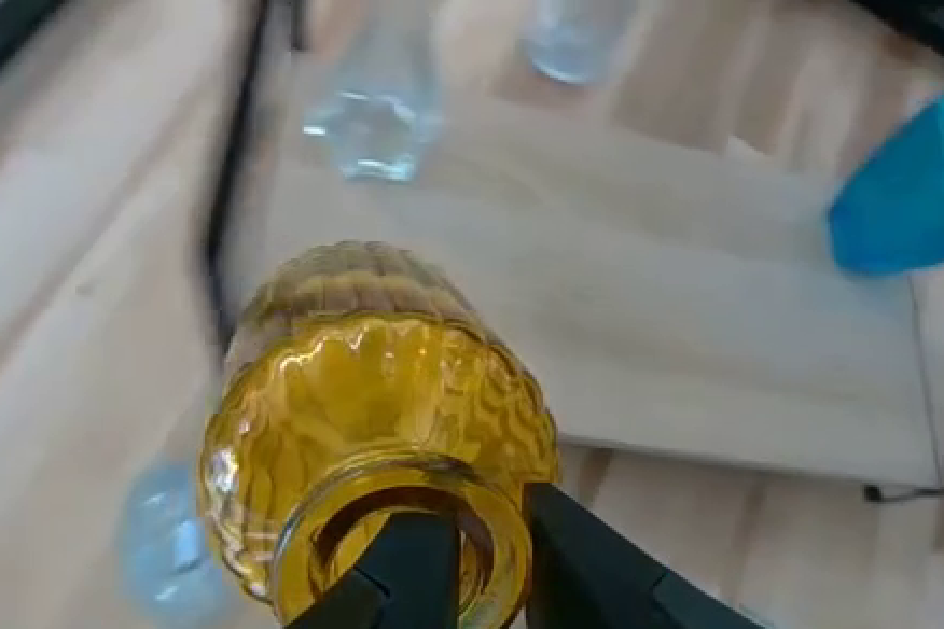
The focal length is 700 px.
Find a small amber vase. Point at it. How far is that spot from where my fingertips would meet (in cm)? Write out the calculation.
Where the fingertips would meet: pixel (498, 515), depth: about 11.0 cm
Small amber vase: pixel (378, 421), depth: about 10.1 cm
Forward = object depth - fingertip depth = 10.1 - 11.0 = -0.9 cm
Right of the fingertips: about -1.8 cm
Down from the fingertips: about -1.5 cm
Straight-line distance = sqrt(forward^2 + right^2 + down^2) = sqrt((-0.9)^2 + (-1.8)^2 + (-1.5)^2) = 2.5 cm
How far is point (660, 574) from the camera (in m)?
0.074
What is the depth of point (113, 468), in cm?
34.3
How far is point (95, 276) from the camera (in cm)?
36.7
